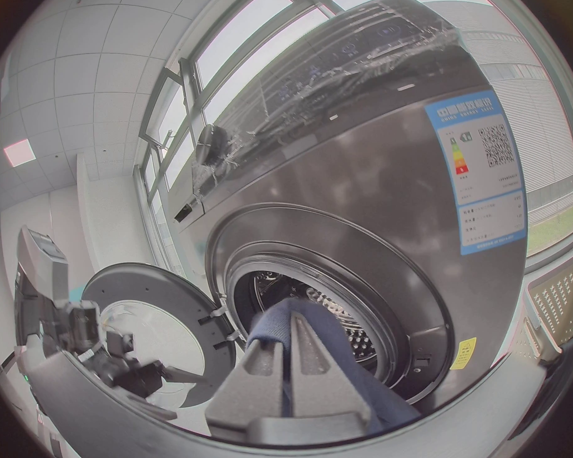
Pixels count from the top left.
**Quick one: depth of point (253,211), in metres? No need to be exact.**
About 0.19 metres.

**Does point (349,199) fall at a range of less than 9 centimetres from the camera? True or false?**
False.

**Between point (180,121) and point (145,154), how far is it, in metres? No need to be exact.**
It's about 1.89 metres.

